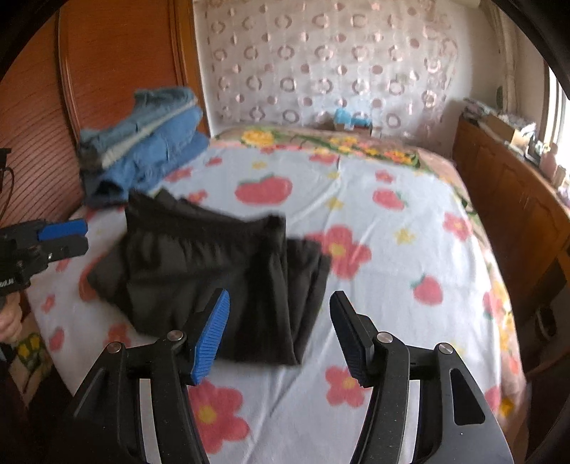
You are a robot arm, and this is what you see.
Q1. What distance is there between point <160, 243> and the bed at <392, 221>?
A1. About 24.2 cm.

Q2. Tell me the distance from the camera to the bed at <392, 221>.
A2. About 23.1 cm.

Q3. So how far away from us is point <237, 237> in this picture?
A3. About 17.8 cm.

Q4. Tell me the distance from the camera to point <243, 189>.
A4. About 29.7 cm.

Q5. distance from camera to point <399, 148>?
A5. About 108.4 cm.

